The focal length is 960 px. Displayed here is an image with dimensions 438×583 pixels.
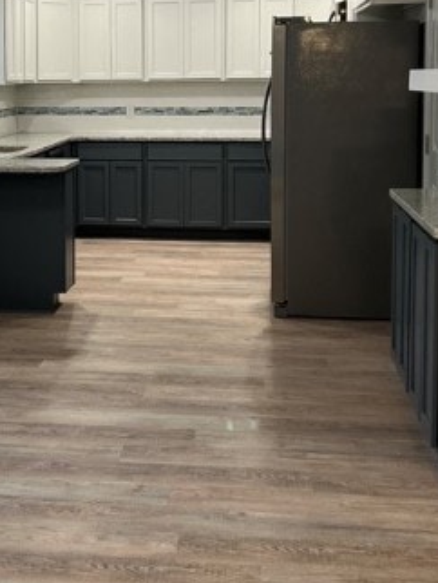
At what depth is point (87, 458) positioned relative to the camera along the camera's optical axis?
3771 mm

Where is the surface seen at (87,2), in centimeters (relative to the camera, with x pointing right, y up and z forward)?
(-116, 258, 834)

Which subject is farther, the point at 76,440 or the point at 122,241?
the point at 122,241

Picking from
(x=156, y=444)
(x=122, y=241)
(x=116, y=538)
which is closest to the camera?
(x=116, y=538)

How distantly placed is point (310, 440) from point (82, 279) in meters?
3.15

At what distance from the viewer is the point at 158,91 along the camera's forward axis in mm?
8815

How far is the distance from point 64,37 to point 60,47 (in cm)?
10

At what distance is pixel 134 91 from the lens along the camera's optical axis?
883cm

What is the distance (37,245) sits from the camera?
5.71m

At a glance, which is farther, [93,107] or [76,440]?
[93,107]

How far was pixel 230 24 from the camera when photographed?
8.28 metres

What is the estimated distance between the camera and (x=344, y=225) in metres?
5.75

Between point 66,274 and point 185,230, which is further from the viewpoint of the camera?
point 185,230

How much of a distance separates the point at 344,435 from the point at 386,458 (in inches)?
10.2

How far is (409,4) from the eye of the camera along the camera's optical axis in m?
5.59

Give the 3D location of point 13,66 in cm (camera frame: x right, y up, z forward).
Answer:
(-163, 179, 744)

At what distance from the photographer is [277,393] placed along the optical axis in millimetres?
4594

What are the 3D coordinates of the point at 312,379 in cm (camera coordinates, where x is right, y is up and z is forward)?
(44, -41, 482)

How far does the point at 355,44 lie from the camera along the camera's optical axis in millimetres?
5561

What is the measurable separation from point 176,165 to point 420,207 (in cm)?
430

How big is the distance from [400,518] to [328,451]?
0.57 metres

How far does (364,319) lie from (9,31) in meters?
3.56

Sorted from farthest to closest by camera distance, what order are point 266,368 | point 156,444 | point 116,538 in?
point 266,368
point 156,444
point 116,538
